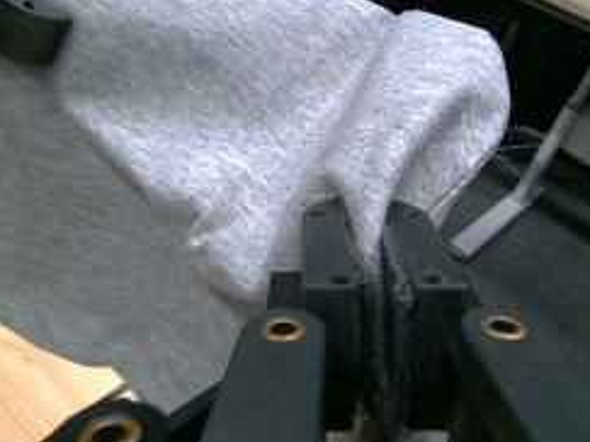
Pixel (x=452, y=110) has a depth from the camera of 11.1 centimetres.
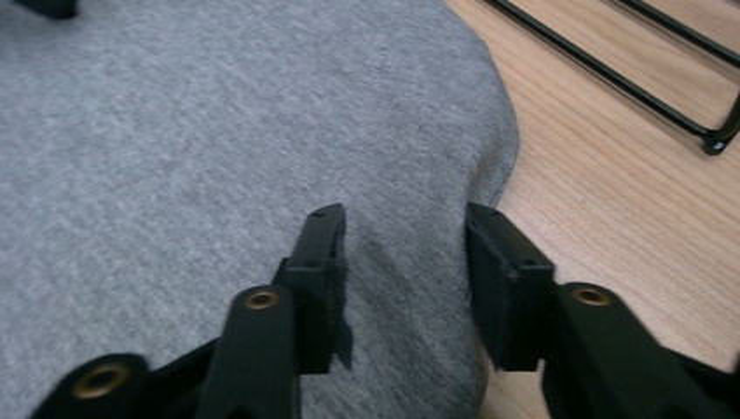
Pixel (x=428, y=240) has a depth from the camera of 8.9 centimetres.
